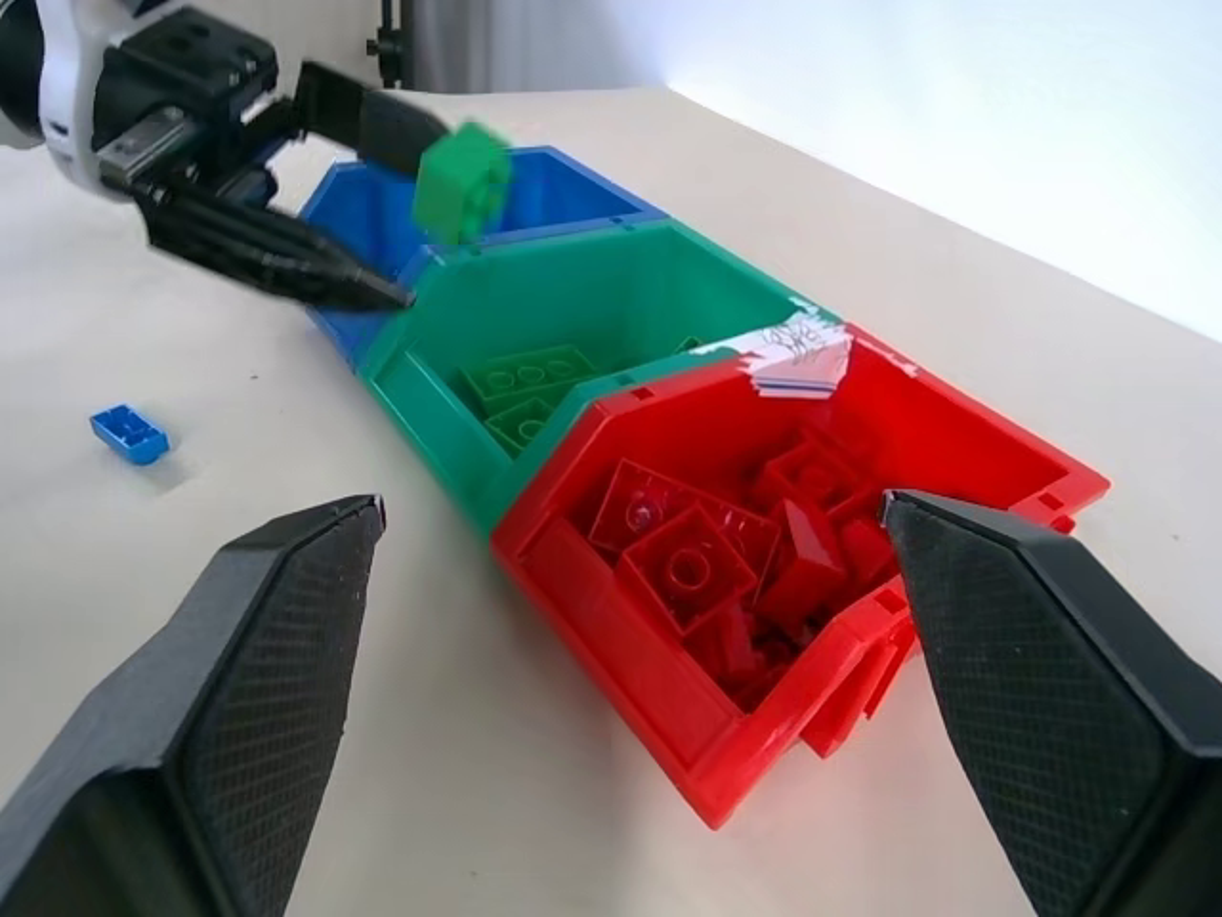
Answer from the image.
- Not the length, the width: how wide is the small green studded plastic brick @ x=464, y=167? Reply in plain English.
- I'd estimate 1.2 in.
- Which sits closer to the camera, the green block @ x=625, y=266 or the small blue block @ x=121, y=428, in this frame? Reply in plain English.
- Looks like the small blue block.
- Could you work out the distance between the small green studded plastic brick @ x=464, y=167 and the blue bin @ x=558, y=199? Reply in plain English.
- Roughly 8.5 in.
